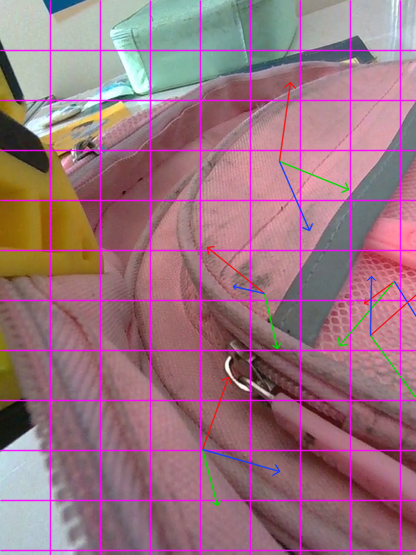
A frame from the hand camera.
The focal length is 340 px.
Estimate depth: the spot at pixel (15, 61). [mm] 705 millimetres
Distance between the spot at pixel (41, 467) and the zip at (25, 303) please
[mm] 142 millimetres
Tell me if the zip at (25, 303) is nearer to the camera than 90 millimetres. yes
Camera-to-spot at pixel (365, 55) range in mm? 363 millimetres
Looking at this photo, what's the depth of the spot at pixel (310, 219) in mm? 128 millimetres
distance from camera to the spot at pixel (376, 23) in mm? 463 millimetres
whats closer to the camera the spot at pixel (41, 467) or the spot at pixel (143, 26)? the spot at pixel (41, 467)
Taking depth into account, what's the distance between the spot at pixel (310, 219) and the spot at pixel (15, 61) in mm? 841 millimetres
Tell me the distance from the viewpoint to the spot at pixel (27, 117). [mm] 673 millimetres
